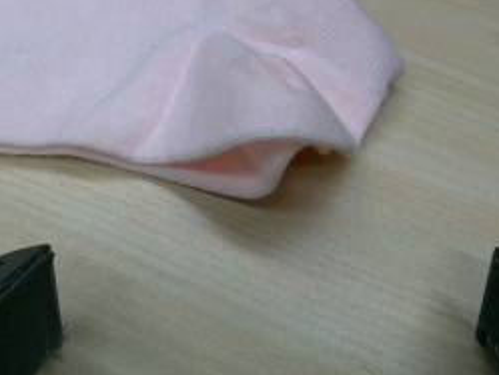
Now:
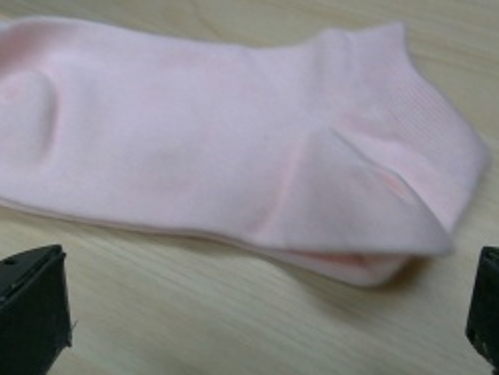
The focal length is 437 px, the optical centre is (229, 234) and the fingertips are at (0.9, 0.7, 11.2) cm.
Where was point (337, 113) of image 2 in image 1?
[234, 18]
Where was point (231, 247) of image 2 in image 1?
[108, 167]
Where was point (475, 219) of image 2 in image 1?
[389, 132]
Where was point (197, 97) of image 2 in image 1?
[77, 7]
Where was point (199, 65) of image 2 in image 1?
out of view
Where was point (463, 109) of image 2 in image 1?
[377, 19]
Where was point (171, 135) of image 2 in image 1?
[44, 46]
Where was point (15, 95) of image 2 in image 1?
out of view
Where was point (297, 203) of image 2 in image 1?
[183, 110]
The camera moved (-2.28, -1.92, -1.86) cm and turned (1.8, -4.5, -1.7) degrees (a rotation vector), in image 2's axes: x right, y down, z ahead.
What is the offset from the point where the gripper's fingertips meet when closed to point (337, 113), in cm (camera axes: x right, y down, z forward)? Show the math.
Match in image 1: (234, 18)
Lens distortion: small
Corrected for the turn = (234, 18) rotated by (-1.8, 4.5, 1.7) degrees = (274, 35)
Parallax in y = 35 - 113 = -78 px
Pixels from centre = 35 - 234 = -199 px
Depth = (focal length × move down - pixels from centre × move ahead) / parallax = (437 × (-1.92) - (-199) × (-1.86)) / (-78) = (-839.04 - 370.14) / (-78) = -1209.18 / (-78) = 15.5 cm
Right of the camera = (x - centre x) × depth / focal length = (337 - 229) × 15.5 / 437 = 3.8 cm
Down from the camera = (y - centre y) × depth / focal length = (113 - 234) × 15.5 / 437 = -4.3 cm
From the fingertips = (right, down, depth) - fingertips = (3.8, -4.3, 15.5) - (0.9, 0.7, 11.2) = (2.9, -5.0, 4.3) cm
Between the fingers? no
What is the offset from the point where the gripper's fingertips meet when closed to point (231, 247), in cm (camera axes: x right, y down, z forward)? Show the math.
Match in image 1: (108, 167)
Lens distortion: small
Corrected for the turn = (108, 167) rotated by (-1.8, 4.5, 1.7) degrees = (146, 179)
Parallax in x = 146 - 231 = -85 px
Pixels from centre = 146 - 229 = -83 px
Depth = (focal length × move right - pixels from centre × move ahead) / parallax = (437 × (-2.28) - (-83) × (-1.86)) / (-85) = (-996.36 - 154.38) / (-85) = -1150.74 / (-85) = 13.5 cm
Right of the camera = (x - centre x) × depth / focal length = (231 - 229) × 13.5 / 437 = 0.1 cm
Down from the camera = (y - centre y) × depth / focal length = (247 - 234) × 13.5 / 437 = 0.4 cm
From the fingertips = (right, down, depth) - fingertips = (0.1, 0.4, 13.5) - (0.9, 0.7, 11.2) = (-0.8, -0.3, 2.3) cm
Between the fingers? no
